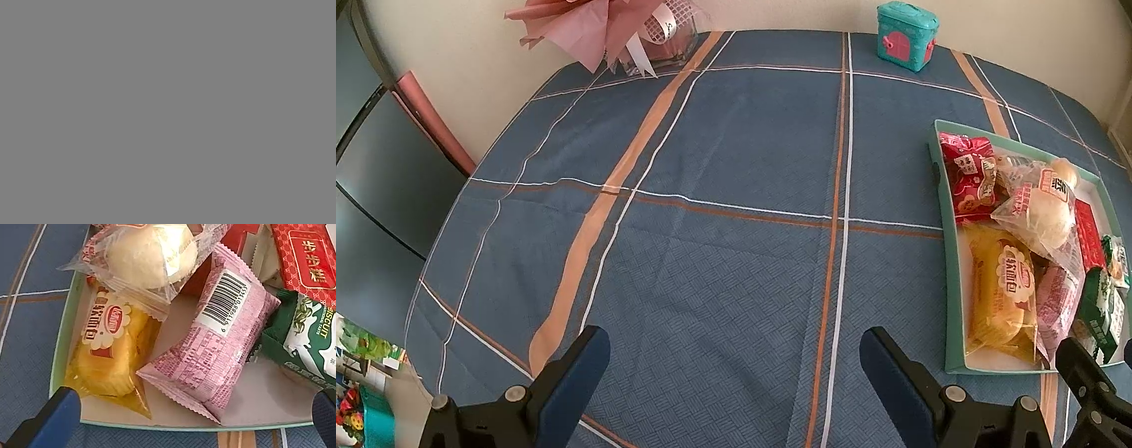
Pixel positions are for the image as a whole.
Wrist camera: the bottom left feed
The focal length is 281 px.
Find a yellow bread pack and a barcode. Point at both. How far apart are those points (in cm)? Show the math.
Yellow bread pack: pixel (109, 350), depth: about 15.7 cm
Barcode: pixel (224, 298), depth: about 16.8 cm
Difference across the image: about 7.4 cm
Depth difference = 16.8 - 15.7 = 1.1 cm
Total distance = sqrt(difference across the image^2 + depth difference^2) = sqrt(7.4^2 + 1.1^2) = 7.5 cm
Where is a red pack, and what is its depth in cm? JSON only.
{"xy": [312, 264], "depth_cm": 20.3}
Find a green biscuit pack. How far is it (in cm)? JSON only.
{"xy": [330, 346], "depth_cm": 14.9}
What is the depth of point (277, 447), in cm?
16.8
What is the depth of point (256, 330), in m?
0.172
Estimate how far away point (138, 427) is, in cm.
15.5
